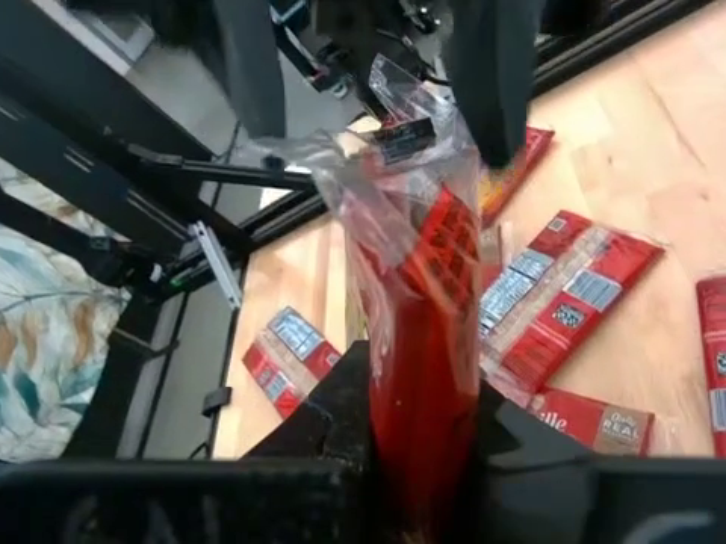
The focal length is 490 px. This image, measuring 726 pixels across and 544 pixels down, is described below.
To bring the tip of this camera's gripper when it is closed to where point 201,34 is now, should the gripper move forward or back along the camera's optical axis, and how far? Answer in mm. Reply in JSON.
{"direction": "forward", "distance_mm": 31}

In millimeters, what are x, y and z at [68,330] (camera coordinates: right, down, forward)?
(-1493, 296, 2381)

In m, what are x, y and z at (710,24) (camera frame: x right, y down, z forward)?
(0.345, -0.247, 0.506)

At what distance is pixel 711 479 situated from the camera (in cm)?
3.6

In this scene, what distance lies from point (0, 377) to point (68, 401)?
0.329 meters

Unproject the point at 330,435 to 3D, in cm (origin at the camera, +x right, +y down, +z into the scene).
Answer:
(-0.4, 2.1, 6.3)

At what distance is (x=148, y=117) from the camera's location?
3289 mm

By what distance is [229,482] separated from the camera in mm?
34

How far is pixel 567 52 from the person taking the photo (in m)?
0.589

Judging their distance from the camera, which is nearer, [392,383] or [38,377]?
[392,383]

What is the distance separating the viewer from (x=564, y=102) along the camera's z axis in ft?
1.880

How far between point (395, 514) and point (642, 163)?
19.37 inches

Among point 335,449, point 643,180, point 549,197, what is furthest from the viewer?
point 549,197

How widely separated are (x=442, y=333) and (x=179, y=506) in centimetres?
4.3

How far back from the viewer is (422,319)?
0.226 feet

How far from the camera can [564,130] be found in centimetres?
54.9

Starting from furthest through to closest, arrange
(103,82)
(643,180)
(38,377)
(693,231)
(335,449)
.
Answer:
1. (103,82)
2. (38,377)
3. (643,180)
4. (693,231)
5. (335,449)

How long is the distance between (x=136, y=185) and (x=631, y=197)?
24.73 inches

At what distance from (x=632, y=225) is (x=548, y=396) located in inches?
6.83

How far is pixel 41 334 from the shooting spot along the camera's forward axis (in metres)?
2.303

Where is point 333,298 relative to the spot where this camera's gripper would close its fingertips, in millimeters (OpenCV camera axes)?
(-43, 15, 530)

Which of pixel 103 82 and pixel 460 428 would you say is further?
pixel 103 82

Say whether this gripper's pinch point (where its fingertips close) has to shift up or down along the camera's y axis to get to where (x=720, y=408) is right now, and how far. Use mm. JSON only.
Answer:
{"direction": "down", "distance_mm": 69}

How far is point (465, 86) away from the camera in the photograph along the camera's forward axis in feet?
0.445

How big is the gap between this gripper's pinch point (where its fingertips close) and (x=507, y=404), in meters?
0.039

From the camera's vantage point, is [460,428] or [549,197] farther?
[549,197]

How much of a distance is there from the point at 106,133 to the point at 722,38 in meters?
0.712
